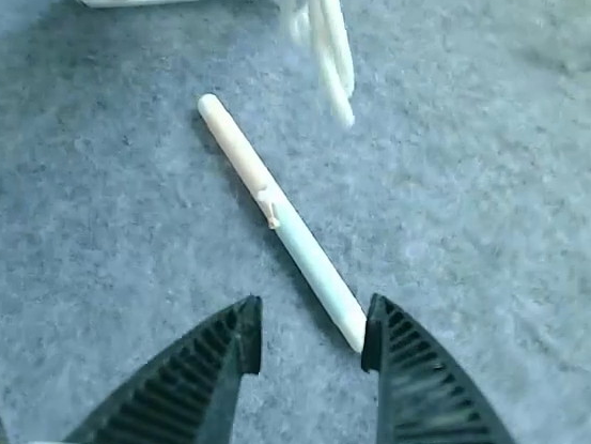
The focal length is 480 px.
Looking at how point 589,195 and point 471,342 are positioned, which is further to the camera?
point 589,195

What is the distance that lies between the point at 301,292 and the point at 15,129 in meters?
0.173

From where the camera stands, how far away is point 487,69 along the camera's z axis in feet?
0.907

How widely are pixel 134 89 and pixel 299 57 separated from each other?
0.095m

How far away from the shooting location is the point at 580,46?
0.286 m

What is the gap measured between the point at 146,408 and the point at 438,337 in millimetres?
147

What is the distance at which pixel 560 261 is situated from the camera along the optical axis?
0.727 feet

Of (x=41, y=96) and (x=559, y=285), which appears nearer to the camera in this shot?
(x=559, y=285)

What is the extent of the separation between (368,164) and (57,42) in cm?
19.5

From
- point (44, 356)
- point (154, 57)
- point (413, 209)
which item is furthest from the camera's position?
point (154, 57)

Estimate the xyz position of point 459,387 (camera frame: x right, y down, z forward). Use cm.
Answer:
(3.2, 3.2, 9.4)

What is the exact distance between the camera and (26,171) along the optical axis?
0.788 ft

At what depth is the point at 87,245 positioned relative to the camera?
222 millimetres

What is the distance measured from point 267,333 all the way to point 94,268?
0.083m

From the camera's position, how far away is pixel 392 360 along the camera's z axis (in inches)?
4.09

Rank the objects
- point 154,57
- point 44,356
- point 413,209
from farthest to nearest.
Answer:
point 154,57 → point 413,209 → point 44,356

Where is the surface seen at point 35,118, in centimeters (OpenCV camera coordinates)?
(-13.7, -5.5, 25.6)

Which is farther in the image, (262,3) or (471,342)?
(262,3)

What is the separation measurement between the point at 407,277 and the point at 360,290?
0.023m

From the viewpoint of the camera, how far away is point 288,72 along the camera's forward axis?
0.274 metres

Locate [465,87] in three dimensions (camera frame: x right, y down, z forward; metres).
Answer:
(0.095, -0.075, 0.270)

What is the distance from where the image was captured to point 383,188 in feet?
0.782

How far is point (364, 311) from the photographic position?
0.209m
